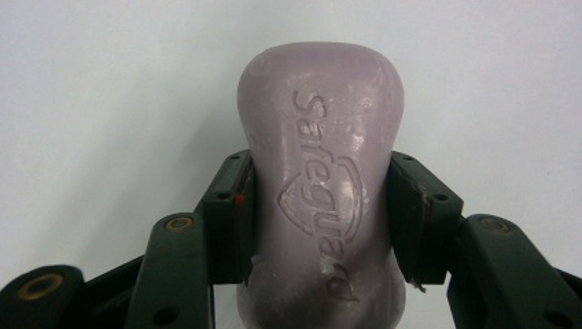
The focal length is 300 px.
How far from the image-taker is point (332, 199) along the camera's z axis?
0.072 meters

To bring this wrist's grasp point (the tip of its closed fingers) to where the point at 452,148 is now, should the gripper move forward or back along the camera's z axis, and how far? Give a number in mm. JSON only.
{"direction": "forward", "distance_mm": 47}

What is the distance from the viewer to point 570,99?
0.159 m

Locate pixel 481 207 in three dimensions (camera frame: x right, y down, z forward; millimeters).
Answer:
(102, 23, 157)

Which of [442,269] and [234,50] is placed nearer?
[442,269]

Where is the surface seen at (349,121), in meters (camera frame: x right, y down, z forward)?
(0.015, -0.011, 0.073)

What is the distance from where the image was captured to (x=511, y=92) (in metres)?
0.160

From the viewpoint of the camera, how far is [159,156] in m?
0.165

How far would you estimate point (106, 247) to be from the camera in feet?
0.533

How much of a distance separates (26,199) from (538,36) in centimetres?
29.8

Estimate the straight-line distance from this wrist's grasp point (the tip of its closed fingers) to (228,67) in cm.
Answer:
9.3

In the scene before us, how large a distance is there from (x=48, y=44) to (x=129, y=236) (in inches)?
4.79

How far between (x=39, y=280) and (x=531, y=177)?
0.203 metres

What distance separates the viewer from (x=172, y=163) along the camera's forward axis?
0.539 ft

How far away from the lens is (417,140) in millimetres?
160

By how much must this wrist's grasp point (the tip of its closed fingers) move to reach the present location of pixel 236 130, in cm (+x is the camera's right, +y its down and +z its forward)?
(-4.0, -2.5, 5.2)

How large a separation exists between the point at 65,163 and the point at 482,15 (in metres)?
0.248

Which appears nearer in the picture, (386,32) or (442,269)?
(442,269)

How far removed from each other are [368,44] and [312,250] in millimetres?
133

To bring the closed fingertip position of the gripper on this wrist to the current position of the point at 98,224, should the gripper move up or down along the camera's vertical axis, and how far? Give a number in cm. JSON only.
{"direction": "down", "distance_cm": 2.7}

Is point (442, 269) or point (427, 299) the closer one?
point (442, 269)

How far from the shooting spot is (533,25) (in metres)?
0.162

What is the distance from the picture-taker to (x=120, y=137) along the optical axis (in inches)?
6.55

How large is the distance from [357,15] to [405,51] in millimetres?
33

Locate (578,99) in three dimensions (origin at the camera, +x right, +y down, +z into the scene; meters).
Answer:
(0.155, -0.035, 0.159)
